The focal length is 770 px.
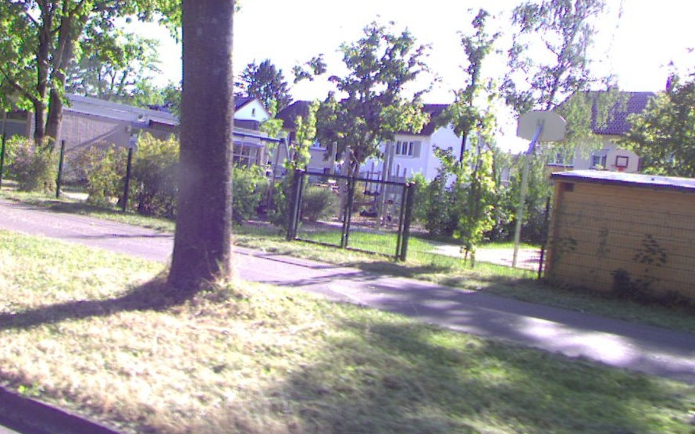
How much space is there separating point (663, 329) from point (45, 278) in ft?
26.1

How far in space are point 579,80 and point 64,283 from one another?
3229 centimetres

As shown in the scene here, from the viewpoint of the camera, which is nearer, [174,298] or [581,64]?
[174,298]

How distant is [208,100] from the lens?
23.3 feet

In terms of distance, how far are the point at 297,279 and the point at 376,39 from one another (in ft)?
105

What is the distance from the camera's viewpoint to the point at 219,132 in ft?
23.6

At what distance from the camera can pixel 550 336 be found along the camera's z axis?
8956 millimetres

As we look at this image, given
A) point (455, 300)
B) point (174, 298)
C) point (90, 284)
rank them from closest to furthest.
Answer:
point (174, 298) → point (90, 284) → point (455, 300)

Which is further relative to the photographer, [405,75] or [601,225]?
[405,75]

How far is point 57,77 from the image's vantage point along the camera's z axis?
71.8ft

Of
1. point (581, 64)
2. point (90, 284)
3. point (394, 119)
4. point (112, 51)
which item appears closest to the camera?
point (90, 284)

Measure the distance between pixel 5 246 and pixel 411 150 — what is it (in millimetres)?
51760

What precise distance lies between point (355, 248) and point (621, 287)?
5482 millimetres

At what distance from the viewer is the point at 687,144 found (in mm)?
31201

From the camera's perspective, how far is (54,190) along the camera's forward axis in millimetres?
22062

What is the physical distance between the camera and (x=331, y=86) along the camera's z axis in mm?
41864

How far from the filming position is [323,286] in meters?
10.4

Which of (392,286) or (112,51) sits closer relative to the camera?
(392,286)

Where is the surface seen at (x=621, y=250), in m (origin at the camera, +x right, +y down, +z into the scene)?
(4.57, 0.52, 13.60)

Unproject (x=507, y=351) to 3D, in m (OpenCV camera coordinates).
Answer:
(1.43, 1.17, 7.27)

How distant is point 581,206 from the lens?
13.9 metres

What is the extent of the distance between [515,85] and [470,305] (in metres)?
26.9

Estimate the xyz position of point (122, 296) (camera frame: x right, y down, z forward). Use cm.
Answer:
(-214, 72, 714)
